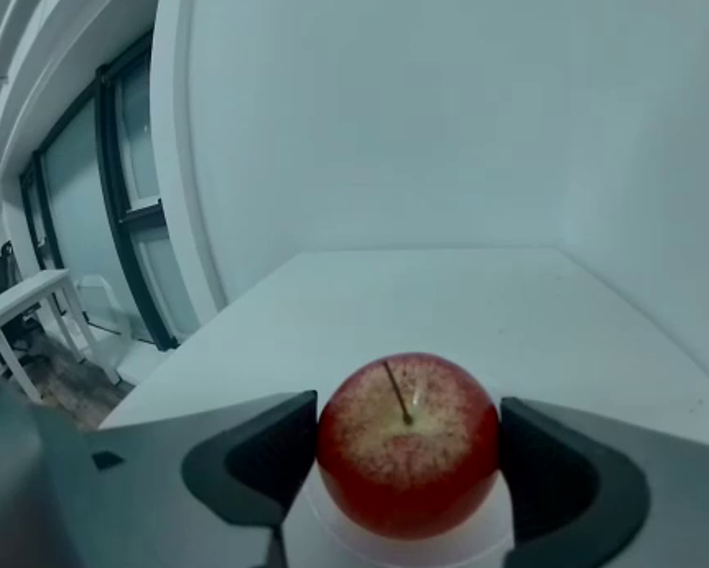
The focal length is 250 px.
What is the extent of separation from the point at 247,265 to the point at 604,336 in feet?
2.530

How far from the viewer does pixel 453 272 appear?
1.250ft

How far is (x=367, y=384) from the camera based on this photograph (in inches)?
3.38

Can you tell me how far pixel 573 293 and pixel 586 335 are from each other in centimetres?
9.7

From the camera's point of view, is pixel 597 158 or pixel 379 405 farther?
pixel 597 158

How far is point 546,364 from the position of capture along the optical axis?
0.180 meters

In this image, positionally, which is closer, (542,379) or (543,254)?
(542,379)

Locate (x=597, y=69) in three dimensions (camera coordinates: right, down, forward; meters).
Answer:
(0.367, -0.348, 0.193)

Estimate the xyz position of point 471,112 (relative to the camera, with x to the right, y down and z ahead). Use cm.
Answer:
(20.8, -32.7, 37.4)

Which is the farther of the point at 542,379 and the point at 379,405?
the point at 542,379

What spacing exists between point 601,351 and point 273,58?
2.505 ft

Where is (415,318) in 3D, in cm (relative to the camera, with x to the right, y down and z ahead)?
(7.1, 4.2, 28.7)

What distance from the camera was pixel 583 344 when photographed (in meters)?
0.183

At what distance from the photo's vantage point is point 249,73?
464mm

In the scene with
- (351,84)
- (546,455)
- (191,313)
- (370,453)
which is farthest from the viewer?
(191,313)

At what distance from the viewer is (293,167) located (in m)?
0.531

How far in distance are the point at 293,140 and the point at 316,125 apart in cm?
6.3

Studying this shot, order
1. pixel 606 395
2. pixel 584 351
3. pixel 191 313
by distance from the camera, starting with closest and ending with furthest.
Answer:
pixel 606 395 < pixel 584 351 < pixel 191 313

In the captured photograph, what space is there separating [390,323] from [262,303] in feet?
0.670

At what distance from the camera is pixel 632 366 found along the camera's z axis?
5.48 inches

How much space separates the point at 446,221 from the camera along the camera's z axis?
18.92 inches

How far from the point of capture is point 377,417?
75 mm

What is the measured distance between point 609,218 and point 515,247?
202 millimetres
